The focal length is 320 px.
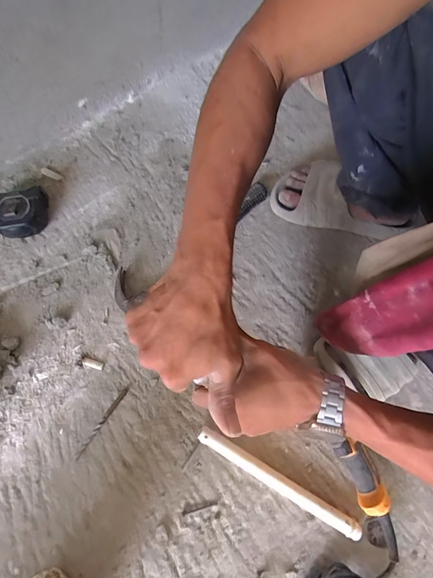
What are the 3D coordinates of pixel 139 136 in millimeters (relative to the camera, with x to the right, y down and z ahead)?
(-150, -295, 614)

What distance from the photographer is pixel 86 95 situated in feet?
1.894

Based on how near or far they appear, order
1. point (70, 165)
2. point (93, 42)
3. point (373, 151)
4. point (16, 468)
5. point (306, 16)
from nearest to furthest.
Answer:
point (306, 16) → point (373, 151) → point (16, 468) → point (93, 42) → point (70, 165)

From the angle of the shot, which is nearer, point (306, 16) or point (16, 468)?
point (306, 16)

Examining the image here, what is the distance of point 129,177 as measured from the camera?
0.590m

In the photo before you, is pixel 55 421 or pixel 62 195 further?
pixel 62 195

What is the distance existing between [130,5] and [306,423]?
662 millimetres

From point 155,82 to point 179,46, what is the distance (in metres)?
0.081

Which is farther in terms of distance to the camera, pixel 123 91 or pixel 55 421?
pixel 123 91

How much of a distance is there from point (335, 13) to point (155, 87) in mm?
526

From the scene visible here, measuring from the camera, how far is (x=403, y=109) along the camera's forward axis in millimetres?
313

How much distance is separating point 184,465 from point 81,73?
2.135ft

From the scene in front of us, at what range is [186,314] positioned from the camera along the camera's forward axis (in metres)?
0.251

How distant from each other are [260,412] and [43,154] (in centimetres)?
61.3

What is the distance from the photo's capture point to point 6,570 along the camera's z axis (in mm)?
403

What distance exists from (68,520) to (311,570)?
0.326 metres

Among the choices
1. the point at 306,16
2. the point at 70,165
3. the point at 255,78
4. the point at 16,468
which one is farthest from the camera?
the point at 70,165

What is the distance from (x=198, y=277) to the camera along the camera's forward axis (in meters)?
0.252

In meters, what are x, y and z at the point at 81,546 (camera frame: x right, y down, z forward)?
(-0.177, 0.337, 0.413)

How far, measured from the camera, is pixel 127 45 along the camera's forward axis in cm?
55.8

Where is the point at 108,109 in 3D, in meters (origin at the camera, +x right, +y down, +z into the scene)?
(-0.211, -0.351, 0.617)

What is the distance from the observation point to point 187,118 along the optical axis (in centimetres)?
64.3

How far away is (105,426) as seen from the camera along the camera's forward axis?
1.508 feet
